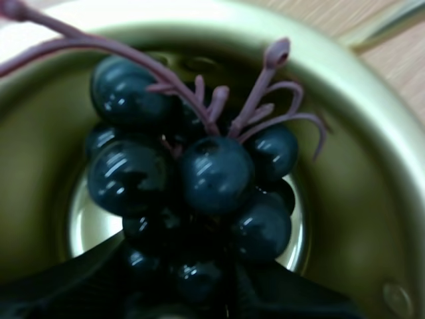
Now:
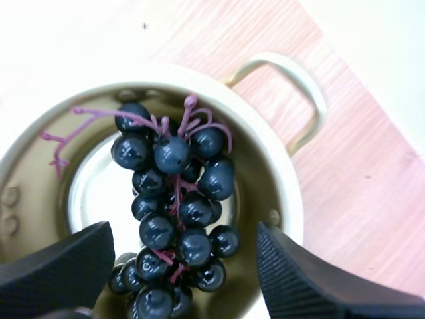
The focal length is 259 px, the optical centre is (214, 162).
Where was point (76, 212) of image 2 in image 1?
[76, 228]
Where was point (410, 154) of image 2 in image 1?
out of view
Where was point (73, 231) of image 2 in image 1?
[72, 253]
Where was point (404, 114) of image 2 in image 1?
out of view
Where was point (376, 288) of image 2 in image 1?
on the gripper
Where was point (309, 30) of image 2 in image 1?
out of view
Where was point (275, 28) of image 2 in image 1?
out of view
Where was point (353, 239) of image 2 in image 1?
out of view
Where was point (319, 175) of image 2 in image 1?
out of view
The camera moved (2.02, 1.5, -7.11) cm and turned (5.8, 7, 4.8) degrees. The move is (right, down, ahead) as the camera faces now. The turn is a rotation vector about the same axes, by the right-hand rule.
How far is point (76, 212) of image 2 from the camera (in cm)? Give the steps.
Same point in image 1: (76, 228)
Lens distortion: small
With the camera's turn undone = (76, 228) rotated by (-5.8, -7, -4.8) degrees = (34, 277)
Shift in y = 277 − 212 = 65 px
Pixels from centre = 277 − 162 = 115 px
Depth = (focal length × move down − pixels from centre × move ahead) ÷ shift = (259 × 1.5 − 115 × (-7.11)) ÷ 65 = (388.5 − (-817.65)) ÷ 65 = 1206.15 ÷ 65 = 18.6 cm
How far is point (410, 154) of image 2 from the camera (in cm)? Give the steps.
Same point in image 1: out of view, so can't triangulate
Estimated depth ≈ 23.4 cm
